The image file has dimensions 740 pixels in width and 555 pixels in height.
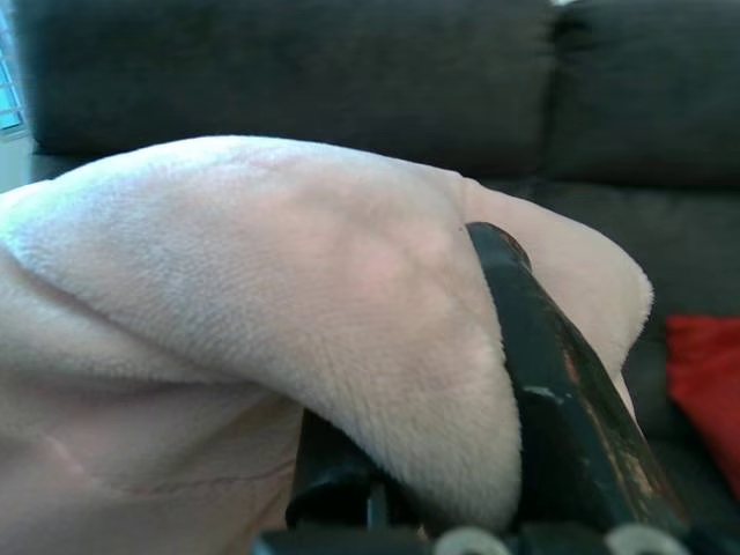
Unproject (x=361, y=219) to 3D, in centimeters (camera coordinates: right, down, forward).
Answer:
(-0.1, -0.6, 5.9)

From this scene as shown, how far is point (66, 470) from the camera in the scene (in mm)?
74

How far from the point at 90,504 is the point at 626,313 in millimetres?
101

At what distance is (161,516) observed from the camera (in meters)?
0.080

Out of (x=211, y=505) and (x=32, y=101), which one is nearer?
(x=211, y=505)

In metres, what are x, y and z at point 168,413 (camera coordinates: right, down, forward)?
(-0.031, 0.022, 0.071)

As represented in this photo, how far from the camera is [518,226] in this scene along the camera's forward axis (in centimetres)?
10.1

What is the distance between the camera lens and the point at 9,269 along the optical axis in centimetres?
6.3

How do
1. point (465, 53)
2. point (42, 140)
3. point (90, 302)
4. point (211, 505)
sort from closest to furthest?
point (90, 302) < point (211, 505) < point (465, 53) < point (42, 140)

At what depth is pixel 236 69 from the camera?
543mm

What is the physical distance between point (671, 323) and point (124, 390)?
0.650 metres

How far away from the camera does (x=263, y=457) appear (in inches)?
3.14

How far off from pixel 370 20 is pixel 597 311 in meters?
0.537

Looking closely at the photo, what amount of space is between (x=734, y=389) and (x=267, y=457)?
0.623 metres

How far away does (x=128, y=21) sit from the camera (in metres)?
0.549

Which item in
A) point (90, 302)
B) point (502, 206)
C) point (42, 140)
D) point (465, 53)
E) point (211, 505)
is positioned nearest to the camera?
point (90, 302)

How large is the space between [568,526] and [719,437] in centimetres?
59.4

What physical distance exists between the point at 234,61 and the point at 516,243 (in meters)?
0.547

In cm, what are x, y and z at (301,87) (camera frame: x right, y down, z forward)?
(-8.1, -21.3, 54.3)

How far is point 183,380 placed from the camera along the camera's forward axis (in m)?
0.063

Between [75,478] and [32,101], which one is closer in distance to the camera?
[75,478]

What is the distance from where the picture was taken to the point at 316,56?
536 millimetres

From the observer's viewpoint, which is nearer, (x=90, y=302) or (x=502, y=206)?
(x=90, y=302)
